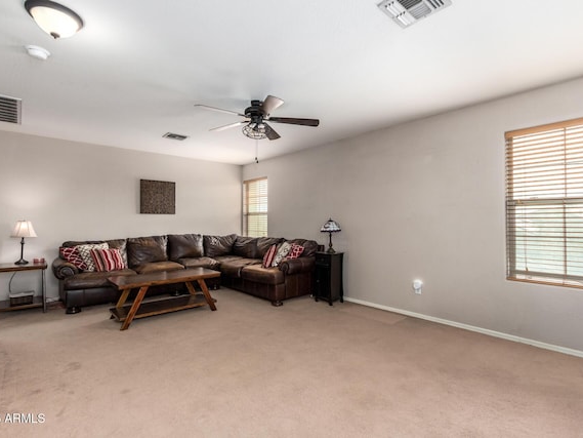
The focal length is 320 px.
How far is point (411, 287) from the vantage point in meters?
4.07

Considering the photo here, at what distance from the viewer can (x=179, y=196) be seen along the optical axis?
6318 mm

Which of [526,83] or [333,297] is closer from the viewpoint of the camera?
[526,83]

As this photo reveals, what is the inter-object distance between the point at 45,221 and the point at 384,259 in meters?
5.06

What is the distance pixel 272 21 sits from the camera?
207cm

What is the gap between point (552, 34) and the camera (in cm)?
216

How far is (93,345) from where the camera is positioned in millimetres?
3135

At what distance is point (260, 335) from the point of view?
3358 mm

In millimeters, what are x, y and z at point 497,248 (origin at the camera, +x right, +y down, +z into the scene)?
(2174, 313, 3307)

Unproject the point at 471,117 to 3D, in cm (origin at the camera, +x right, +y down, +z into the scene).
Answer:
(201, -113, 350)

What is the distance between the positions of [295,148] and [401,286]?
2.89m

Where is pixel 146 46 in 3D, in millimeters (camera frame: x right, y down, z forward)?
(-1071, -1270, 2386)

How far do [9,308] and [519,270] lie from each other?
6014 mm

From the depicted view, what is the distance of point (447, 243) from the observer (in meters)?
3.72

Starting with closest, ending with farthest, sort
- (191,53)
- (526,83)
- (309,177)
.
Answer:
(191,53)
(526,83)
(309,177)

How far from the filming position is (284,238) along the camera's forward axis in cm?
599

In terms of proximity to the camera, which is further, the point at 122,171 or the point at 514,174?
the point at 122,171

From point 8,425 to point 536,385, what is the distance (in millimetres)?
3496

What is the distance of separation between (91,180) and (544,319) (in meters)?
6.36

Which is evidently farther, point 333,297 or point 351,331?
point 333,297

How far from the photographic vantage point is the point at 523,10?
6.36 feet

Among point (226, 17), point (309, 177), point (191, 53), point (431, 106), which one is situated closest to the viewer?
point (226, 17)

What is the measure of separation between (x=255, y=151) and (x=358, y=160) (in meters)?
1.99
